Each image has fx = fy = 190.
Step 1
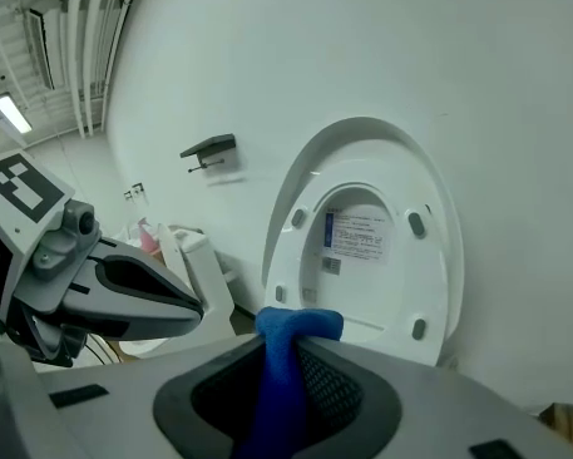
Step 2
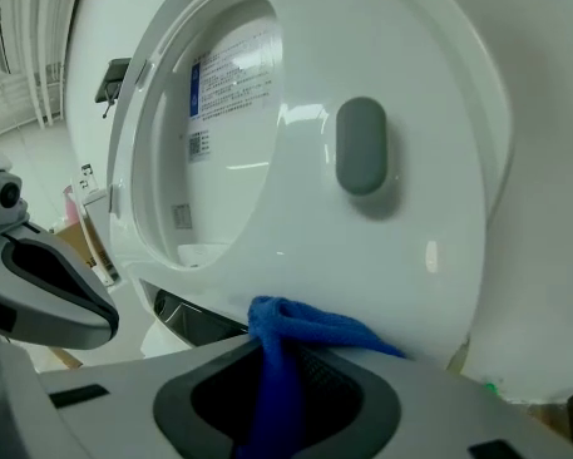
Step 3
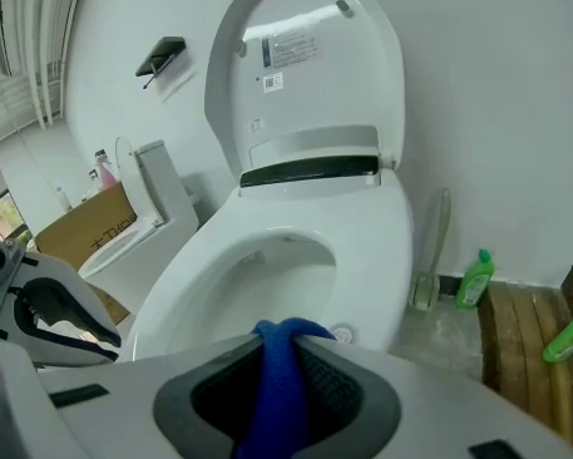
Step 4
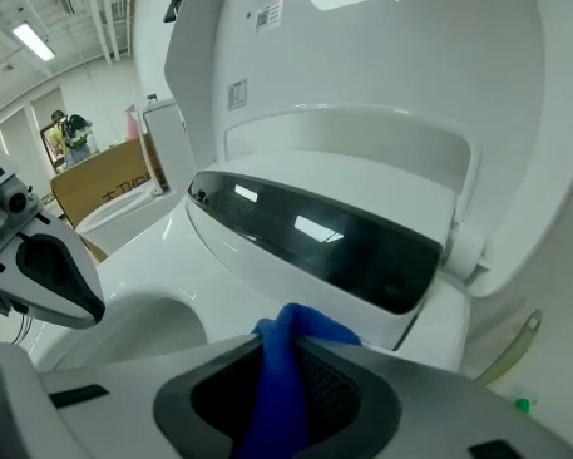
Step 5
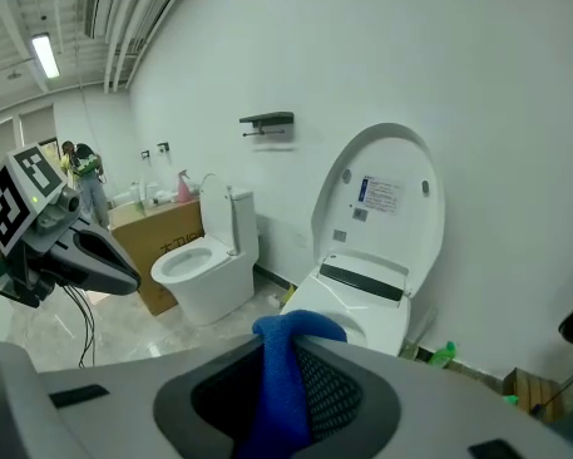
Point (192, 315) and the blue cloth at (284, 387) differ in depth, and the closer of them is the blue cloth at (284, 387).
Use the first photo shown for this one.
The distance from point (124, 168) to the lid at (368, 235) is 3.418 meters.
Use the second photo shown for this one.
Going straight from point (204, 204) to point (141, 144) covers 0.115 meters.
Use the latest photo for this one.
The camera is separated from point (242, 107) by 1.025 meters.
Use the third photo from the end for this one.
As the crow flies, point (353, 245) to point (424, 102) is 0.409 meters.
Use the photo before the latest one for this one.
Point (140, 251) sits 0.238 meters from the camera.
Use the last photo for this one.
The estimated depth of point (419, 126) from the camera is 0.525 meters.
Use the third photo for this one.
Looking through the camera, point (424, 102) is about 0.345 meters away.
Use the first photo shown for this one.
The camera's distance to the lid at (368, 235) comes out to 0.385 meters.
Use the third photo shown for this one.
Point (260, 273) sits 0.465 meters from the camera.
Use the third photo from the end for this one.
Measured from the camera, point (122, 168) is 0.738 meters away.
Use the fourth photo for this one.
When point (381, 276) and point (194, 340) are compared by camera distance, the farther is point (194, 340).
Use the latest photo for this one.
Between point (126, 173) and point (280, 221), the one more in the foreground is point (280, 221).
